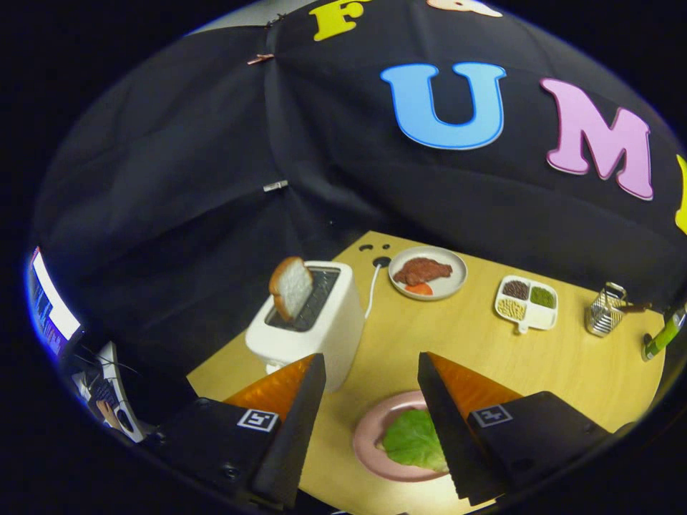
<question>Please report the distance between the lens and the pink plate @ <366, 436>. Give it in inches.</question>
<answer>10.0in</answer>
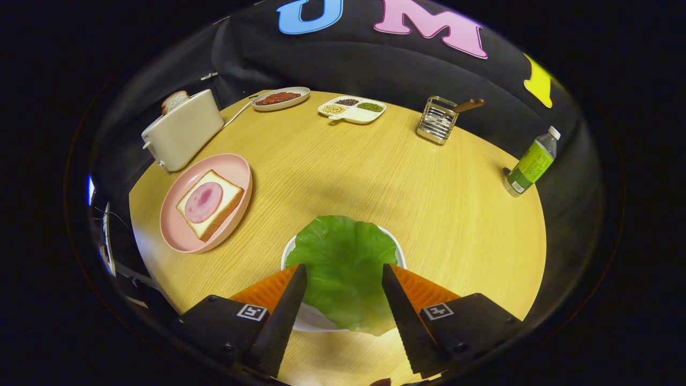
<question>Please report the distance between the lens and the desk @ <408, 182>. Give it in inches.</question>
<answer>10.8in</answer>
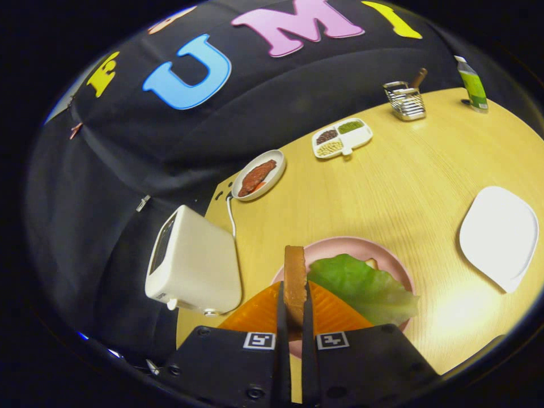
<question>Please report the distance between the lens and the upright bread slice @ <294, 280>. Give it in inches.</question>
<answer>4.8in</answer>
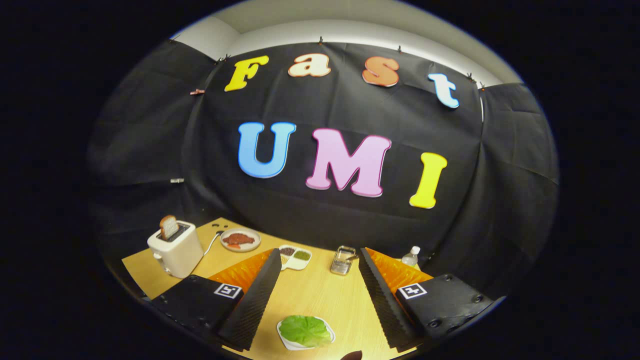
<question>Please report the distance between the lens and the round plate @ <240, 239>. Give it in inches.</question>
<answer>26.5in</answer>
